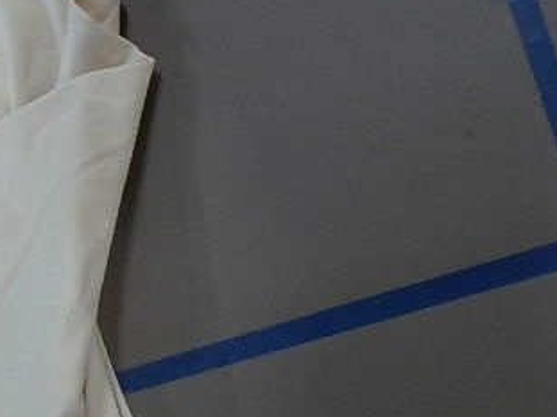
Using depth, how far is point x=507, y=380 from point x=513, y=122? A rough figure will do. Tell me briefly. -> roughly 9 cm
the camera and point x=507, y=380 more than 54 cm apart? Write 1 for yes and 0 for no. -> 0
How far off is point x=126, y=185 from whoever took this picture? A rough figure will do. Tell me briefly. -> The camera is 34 cm from point x=126, y=185.
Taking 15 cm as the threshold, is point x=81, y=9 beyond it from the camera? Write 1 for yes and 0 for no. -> 1
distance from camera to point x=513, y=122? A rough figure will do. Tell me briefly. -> 30 cm or so.
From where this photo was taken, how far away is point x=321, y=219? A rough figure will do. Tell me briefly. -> 32 cm.
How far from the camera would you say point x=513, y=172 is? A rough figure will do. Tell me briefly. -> 30 cm, roughly.
